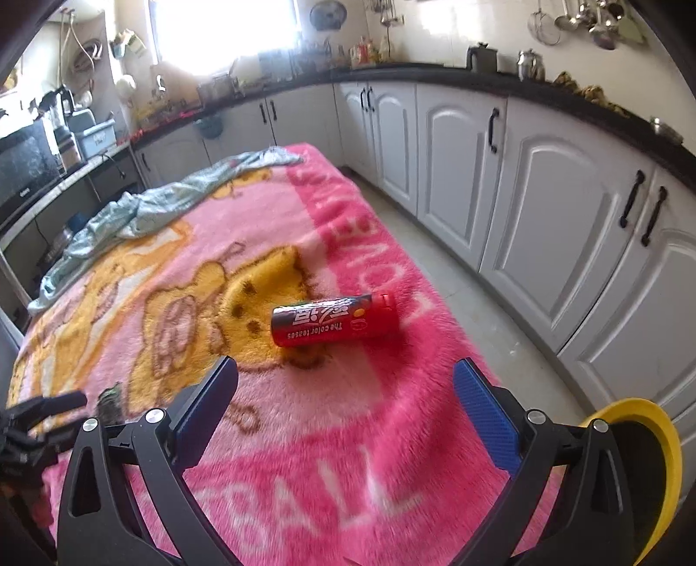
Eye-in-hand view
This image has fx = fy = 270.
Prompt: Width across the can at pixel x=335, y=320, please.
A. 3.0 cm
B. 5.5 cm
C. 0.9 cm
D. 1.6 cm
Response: A

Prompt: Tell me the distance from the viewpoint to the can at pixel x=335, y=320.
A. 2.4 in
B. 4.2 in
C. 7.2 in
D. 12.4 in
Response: C

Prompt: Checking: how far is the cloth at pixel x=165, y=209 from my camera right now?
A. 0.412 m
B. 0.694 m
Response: A

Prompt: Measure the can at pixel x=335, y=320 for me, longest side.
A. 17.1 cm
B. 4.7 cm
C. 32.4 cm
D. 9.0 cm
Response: D

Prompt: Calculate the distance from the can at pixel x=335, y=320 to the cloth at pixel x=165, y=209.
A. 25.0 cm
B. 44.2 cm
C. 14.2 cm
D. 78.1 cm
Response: B

